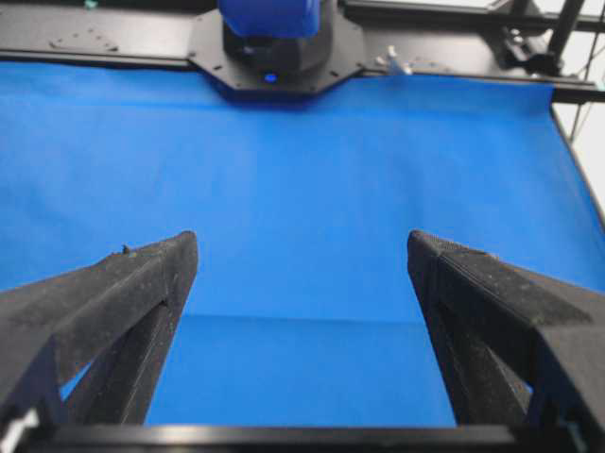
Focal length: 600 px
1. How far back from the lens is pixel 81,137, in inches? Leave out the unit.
23.2
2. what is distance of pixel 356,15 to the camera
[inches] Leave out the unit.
31.2
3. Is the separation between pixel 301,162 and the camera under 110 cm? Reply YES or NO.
YES
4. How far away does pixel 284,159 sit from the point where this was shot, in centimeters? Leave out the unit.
58.9
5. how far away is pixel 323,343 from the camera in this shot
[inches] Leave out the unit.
17.9
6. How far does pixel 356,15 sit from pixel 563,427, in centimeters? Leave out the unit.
77.0
